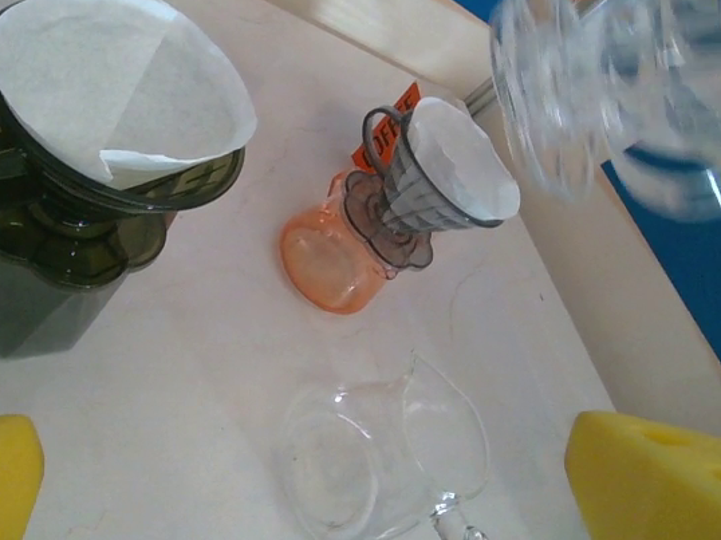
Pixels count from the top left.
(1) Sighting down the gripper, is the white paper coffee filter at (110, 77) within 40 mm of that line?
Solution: No
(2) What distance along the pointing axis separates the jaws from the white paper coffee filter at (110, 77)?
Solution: Something like 163 mm.
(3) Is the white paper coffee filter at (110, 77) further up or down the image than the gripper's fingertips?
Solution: In the image, the white paper coffee filter at (110, 77) appears further up.
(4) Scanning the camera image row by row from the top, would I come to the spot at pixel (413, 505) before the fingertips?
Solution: No.
